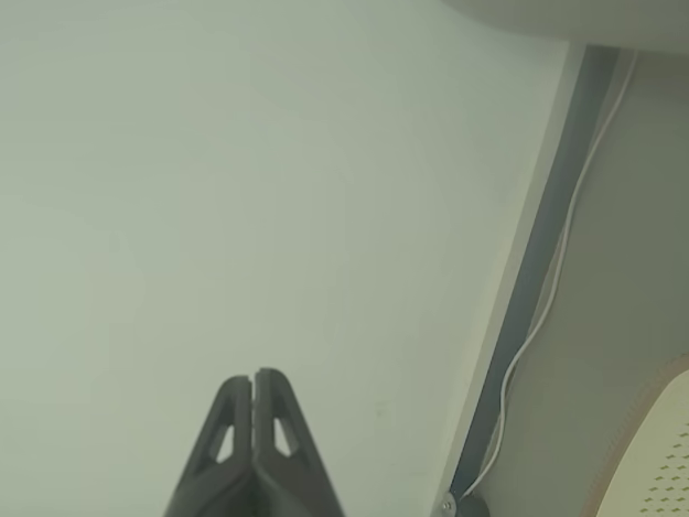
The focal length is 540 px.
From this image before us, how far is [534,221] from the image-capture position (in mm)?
841

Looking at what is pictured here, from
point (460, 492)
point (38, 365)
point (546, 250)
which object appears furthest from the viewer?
point (460, 492)

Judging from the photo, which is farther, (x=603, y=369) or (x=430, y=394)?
(x=430, y=394)

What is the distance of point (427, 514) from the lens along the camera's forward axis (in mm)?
1022

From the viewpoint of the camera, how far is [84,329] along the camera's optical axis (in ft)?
2.370

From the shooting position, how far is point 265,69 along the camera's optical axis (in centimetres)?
68.6

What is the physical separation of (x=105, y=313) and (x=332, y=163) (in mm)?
376

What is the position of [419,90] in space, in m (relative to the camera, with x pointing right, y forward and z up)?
(0.089, 0.750, 0.208)

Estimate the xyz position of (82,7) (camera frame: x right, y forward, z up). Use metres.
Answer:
(-0.292, 0.604, 0.281)

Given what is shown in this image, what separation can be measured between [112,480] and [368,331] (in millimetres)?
491

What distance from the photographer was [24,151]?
0.628 m

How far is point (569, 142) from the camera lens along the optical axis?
0.816 meters

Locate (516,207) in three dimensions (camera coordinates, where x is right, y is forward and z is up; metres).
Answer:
(0.239, 0.842, 0.068)

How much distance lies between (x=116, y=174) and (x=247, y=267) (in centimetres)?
21.3

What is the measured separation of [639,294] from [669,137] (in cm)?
18.1

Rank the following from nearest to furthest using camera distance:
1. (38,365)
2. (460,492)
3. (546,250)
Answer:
(38,365) → (546,250) → (460,492)

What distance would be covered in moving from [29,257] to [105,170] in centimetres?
15.8

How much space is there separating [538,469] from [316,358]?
387 millimetres

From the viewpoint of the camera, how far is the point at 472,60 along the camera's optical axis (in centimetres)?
75.5

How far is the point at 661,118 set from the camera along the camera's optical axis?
713mm

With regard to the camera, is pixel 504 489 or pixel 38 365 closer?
pixel 38 365

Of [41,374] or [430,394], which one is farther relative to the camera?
[430,394]

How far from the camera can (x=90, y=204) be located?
0.673 meters
